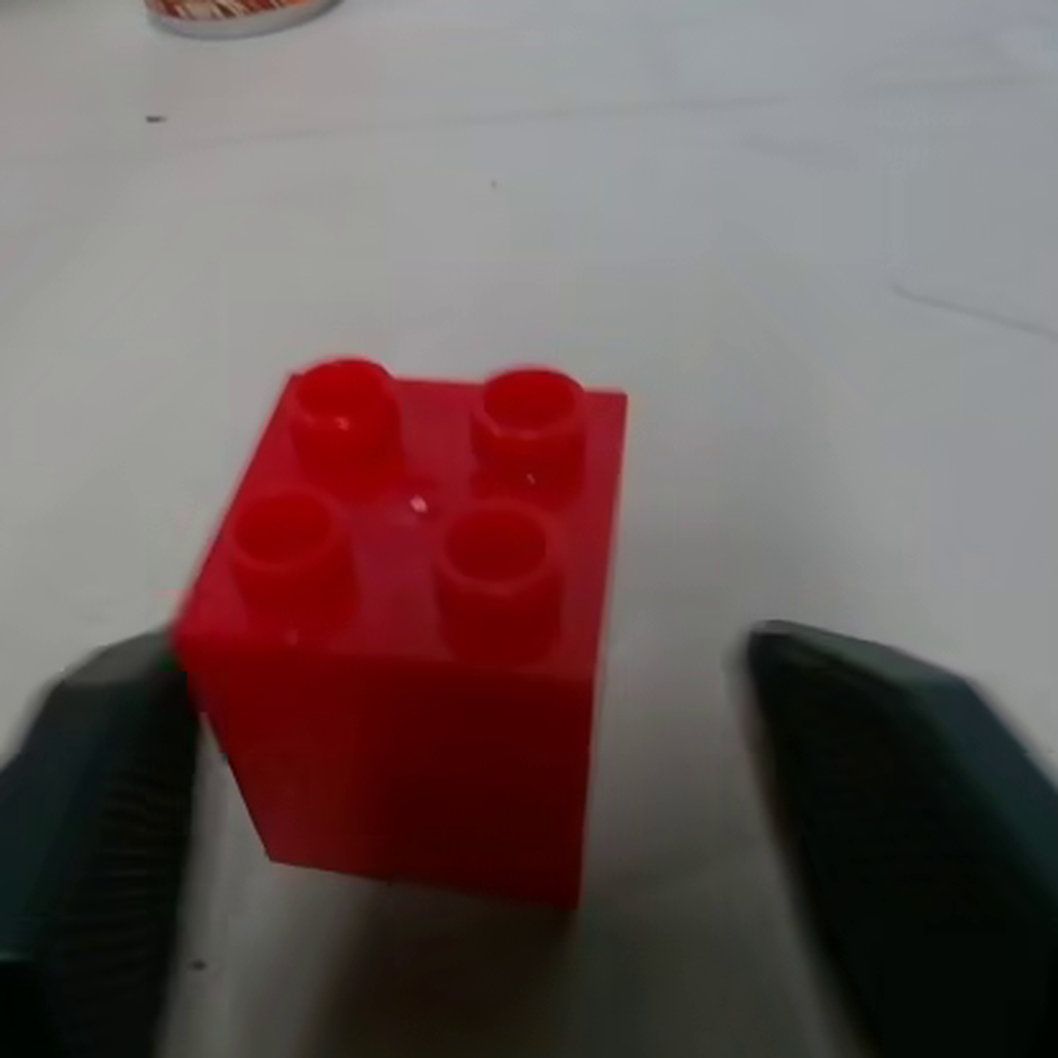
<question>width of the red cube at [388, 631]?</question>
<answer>It measures about 3.1 cm.</answer>
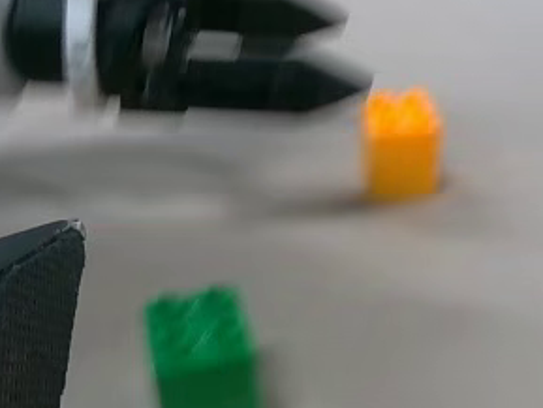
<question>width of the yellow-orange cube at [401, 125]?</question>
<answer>It measures about 3.3 cm.</answer>
